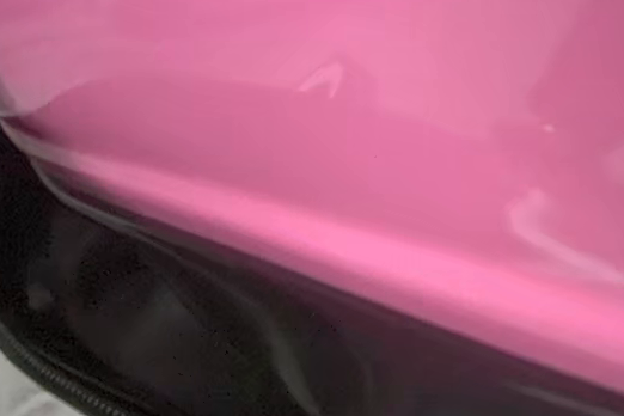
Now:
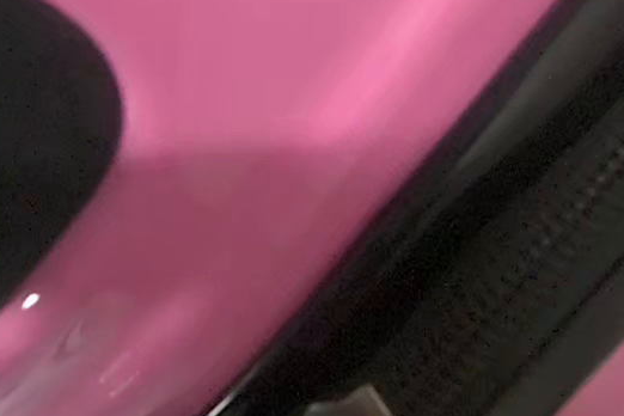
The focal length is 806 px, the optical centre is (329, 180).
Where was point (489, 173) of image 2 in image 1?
moved
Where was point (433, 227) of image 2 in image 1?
moved
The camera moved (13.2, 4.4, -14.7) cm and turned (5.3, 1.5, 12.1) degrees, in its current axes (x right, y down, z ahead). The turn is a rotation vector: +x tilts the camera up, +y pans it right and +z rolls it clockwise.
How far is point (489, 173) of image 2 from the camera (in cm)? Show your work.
Match in image 1: it moved, so can't triangulate
Estimated depth: about 8.7 cm
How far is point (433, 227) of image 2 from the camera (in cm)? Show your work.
Match in image 1: it moved, so can't triangulate
Estimated depth: about 8.9 cm
